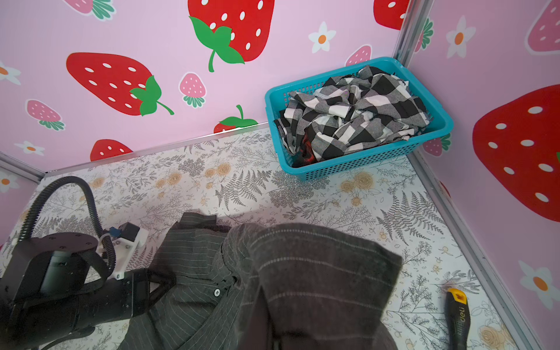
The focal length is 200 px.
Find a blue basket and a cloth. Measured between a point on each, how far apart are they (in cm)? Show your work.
Blue basket: pixel (440, 127), depth: about 39.5 cm
Cloth: pixel (364, 112), depth: about 41.9 cm
Gap in the image plane: about 14.6 cm
Depth gap = 41.9 - 39.5 = 2.4 cm
Straight-line distance = sqrt(gap in the image plane^2 + depth gap^2) = sqrt(14.6^2 + 2.4^2) = 14.8 cm
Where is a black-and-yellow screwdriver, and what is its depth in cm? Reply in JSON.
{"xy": [458, 315], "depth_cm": 30.3}
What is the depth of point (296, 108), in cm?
48.8
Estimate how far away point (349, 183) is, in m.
0.473
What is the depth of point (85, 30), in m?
0.405
